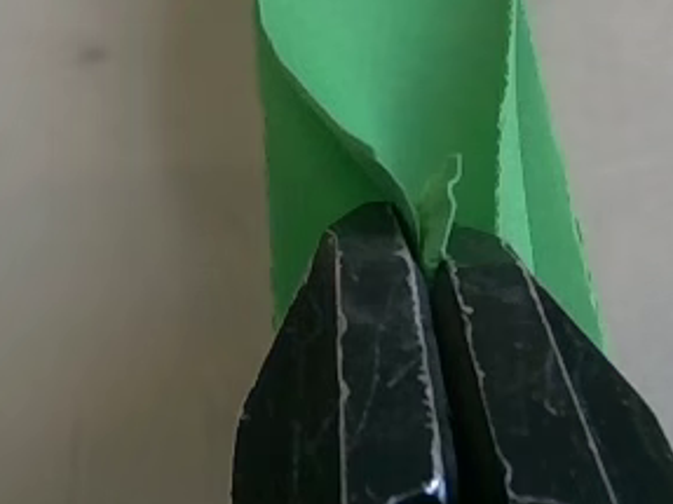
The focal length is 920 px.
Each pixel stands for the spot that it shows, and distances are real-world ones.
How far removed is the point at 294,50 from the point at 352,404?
0.056 meters

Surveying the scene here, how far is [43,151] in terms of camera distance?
10.8 cm

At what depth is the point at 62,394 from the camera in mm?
97

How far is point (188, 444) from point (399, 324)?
0.034m

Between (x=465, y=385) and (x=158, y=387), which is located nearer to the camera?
(x=465, y=385)

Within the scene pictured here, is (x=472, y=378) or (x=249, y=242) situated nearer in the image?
(x=472, y=378)

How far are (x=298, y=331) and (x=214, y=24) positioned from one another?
59 mm

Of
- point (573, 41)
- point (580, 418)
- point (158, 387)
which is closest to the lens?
point (580, 418)

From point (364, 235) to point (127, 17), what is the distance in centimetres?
5.0

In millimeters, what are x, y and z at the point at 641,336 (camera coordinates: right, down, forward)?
(35, 10, 107)

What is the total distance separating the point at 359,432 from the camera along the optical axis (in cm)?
6.3

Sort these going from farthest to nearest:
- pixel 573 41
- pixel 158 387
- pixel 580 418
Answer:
pixel 573 41 → pixel 158 387 → pixel 580 418

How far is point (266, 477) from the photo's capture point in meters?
0.064

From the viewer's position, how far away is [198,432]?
0.096m

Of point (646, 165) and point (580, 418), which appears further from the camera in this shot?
point (646, 165)

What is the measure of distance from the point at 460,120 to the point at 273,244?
27 millimetres

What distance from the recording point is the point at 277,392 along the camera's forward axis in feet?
0.226

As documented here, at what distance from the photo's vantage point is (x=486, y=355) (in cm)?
7.0

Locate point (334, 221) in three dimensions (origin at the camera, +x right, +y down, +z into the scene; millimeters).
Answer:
(0, -4, 101)

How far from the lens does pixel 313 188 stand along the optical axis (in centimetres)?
10.4

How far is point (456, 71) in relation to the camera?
11.2 centimetres

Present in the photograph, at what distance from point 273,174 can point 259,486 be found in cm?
5.0

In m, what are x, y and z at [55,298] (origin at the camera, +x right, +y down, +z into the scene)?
(-0.031, 0.005, 0.101)
